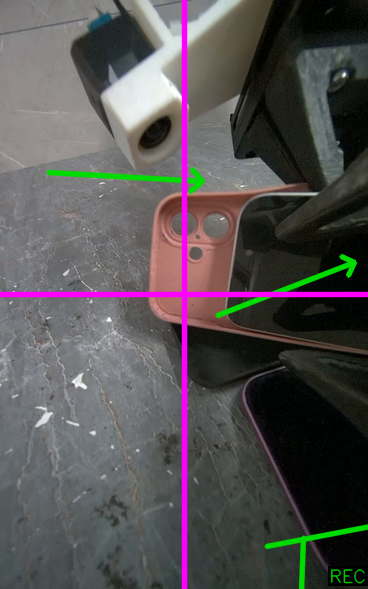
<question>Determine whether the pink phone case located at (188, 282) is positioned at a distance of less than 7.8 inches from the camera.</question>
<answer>yep</answer>
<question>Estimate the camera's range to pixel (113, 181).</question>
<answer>roughly 13 inches</answer>
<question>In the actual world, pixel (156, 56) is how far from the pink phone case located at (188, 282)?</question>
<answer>roughly 4 inches</answer>
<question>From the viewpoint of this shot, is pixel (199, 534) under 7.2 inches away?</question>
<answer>yep</answer>
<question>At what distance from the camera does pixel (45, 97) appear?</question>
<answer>roughly 17 inches</answer>
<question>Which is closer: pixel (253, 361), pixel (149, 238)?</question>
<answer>pixel (253, 361)</answer>
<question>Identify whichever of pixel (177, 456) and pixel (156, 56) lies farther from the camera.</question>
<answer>pixel (177, 456)</answer>
